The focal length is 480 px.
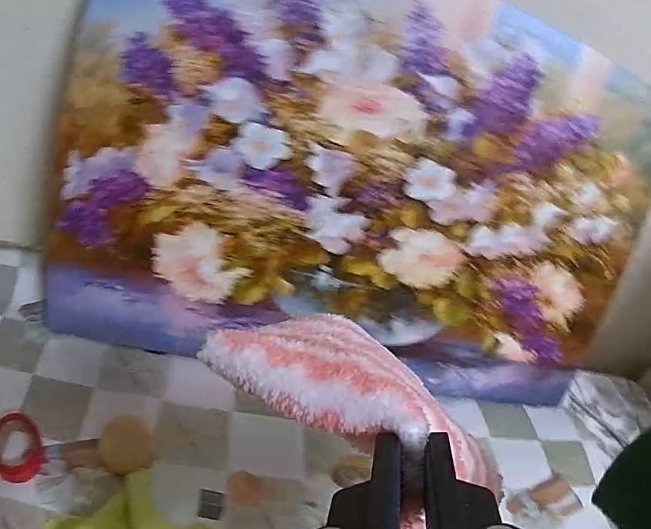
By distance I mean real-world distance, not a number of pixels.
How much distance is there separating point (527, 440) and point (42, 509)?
484mm

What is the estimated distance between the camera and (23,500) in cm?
28.4

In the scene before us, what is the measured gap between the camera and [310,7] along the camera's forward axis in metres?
0.346

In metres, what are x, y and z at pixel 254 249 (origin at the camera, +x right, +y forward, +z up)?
(-0.063, 0.414, 0.013)

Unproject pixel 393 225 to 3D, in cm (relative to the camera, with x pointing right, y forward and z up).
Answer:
(6.0, 41.9, 3.5)

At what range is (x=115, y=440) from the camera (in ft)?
1.126

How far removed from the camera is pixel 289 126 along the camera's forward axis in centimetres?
38.0

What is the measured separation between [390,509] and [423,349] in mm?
396

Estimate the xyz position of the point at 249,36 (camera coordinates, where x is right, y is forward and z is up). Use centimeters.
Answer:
(-6.7, 35.1, 18.5)

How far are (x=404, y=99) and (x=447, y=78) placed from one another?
0.042 meters

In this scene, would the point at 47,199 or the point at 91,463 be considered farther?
the point at 47,199

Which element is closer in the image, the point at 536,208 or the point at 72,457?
the point at 72,457

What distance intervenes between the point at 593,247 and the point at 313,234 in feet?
0.960

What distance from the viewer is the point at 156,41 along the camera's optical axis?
1.126 ft

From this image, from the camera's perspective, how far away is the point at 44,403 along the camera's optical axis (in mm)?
359

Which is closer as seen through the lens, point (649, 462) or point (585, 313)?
point (649, 462)

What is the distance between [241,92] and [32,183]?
236mm

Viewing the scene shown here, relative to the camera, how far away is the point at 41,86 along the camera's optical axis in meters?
0.370

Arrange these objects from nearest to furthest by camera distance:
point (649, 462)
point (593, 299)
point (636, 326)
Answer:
point (649, 462) < point (593, 299) < point (636, 326)

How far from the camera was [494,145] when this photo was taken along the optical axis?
0.399m

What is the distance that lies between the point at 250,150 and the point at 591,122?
0.319m

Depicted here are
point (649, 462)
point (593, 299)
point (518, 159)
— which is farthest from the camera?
point (593, 299)

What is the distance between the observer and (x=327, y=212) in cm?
40.8
